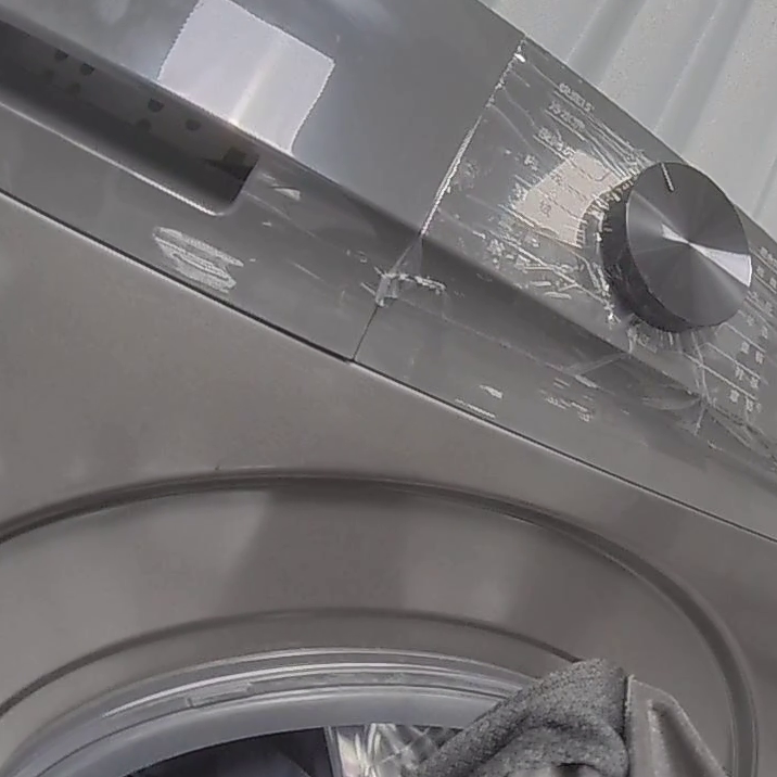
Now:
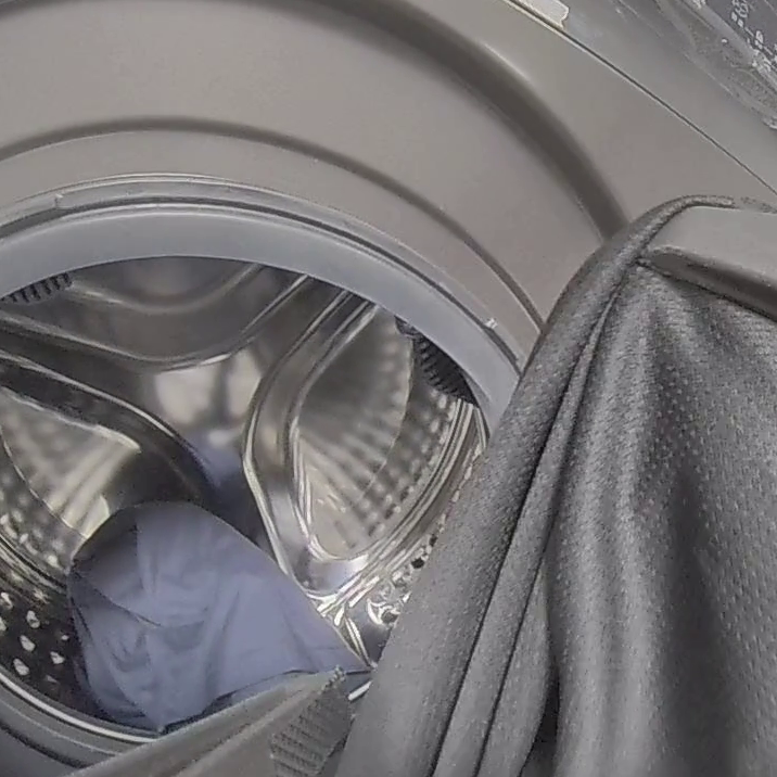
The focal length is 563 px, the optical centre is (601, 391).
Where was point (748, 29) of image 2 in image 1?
out of view
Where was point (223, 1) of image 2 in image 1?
[389, 511]
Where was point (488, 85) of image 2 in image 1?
[623, 561]
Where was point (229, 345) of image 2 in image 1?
hidden
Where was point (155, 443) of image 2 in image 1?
hidden
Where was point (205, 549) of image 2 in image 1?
out of view
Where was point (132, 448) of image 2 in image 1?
hidden
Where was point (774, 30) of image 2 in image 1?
out of view
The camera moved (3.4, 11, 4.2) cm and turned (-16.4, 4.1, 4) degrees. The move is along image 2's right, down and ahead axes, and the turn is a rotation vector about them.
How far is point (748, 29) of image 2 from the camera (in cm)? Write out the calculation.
Match in image 1: out of view, so can't triangulate
Depth by eye ≈ 22.6 cm
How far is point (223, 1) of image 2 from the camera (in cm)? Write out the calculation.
Match in image 1: (389, 511)
Lens distortion: too large to triangulate
Depth by eye ≈ 12.6 cm
